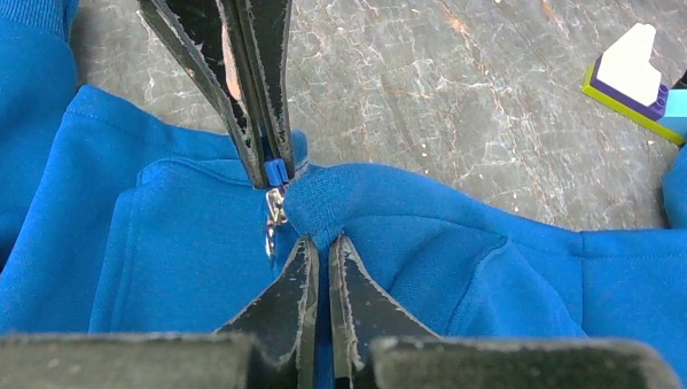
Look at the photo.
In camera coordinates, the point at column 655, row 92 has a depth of 41cm.
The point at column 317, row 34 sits 38cm from the camera.
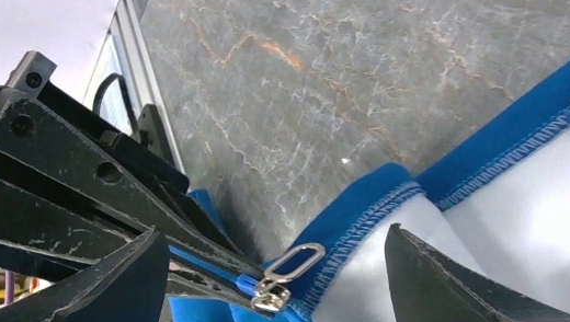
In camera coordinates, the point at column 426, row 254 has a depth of 12cm.
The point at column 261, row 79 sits 36cm from the camera.
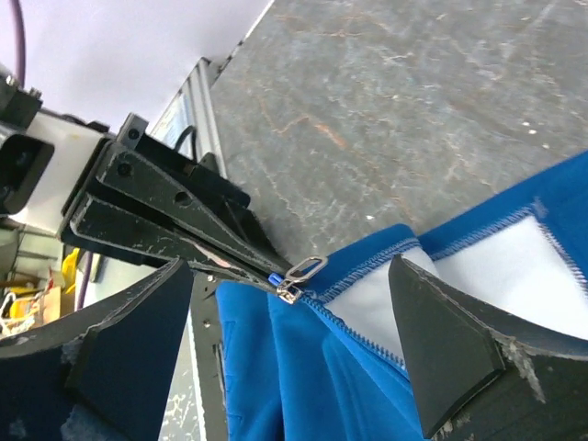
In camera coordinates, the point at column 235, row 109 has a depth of 54cm.
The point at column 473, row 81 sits 29cm from the camera.
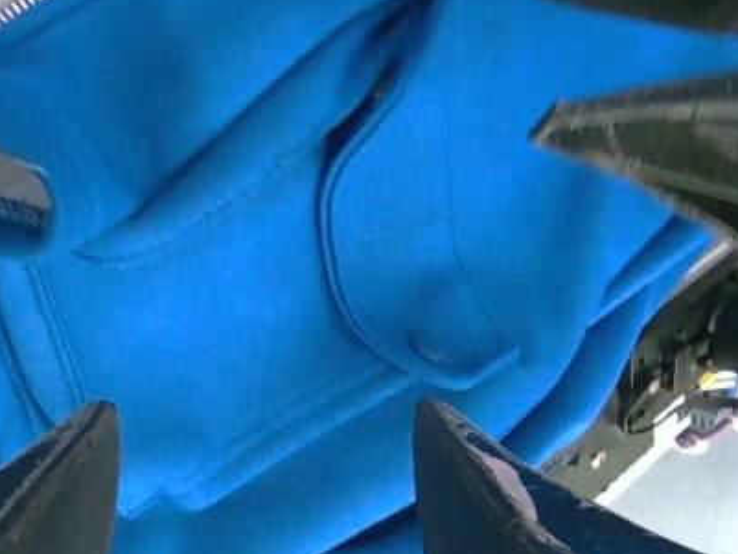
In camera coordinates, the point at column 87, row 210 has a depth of 19cm.
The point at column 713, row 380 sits 56cm from the camera.
